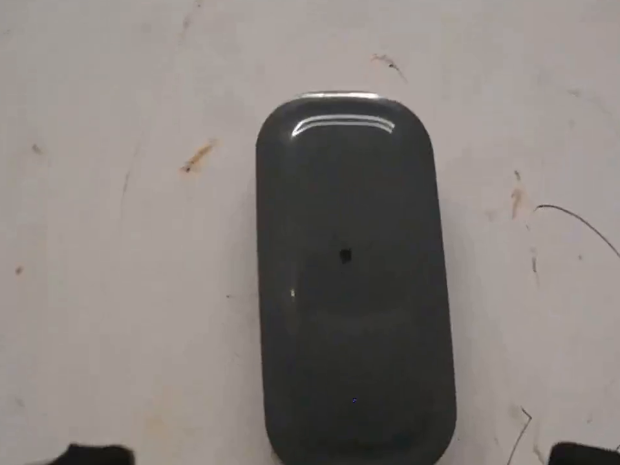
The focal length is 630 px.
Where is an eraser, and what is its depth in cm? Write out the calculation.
Location: (354, 301)
Endpoints: (258, 296), (447, 284)
Size in the image = sqrt((447 - 258)^2 + (296 - 284)^2) = 189 px
Physical size: about 6.1 cm
Distance from the camera = focal length * physical size / size in the image = 630 * 6.1 / 189 = 20.3 cm
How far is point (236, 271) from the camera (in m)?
0.217
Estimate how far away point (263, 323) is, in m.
0.195
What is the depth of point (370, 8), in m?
0.245
